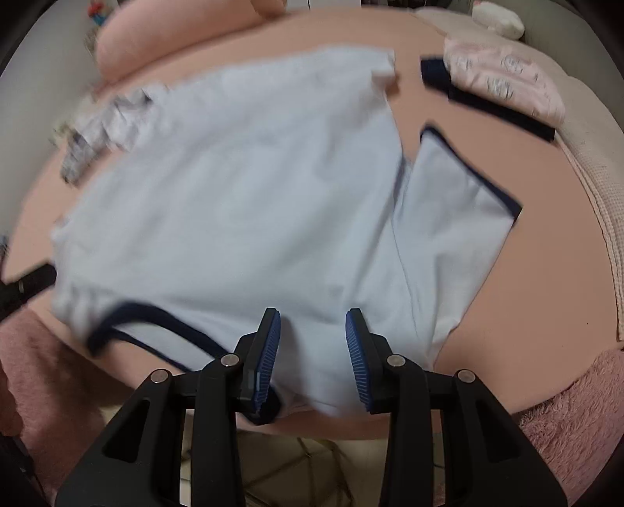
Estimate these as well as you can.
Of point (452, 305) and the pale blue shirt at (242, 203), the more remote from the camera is the pale blue shirt at (242, 203).
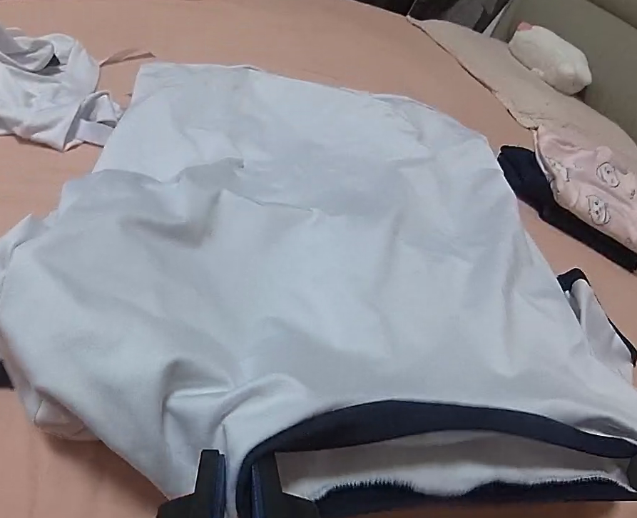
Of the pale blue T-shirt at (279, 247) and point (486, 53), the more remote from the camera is point (486, 53).
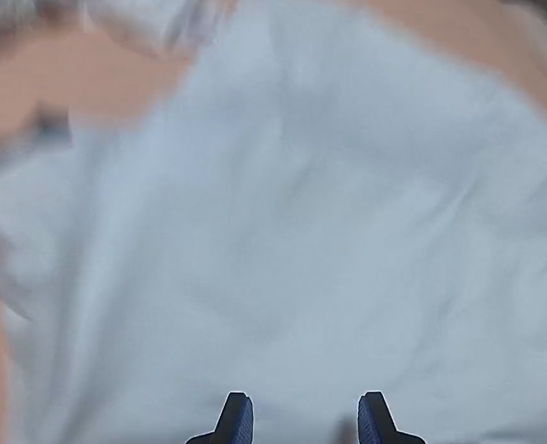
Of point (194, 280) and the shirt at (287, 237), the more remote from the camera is the shirt at (287, 237).
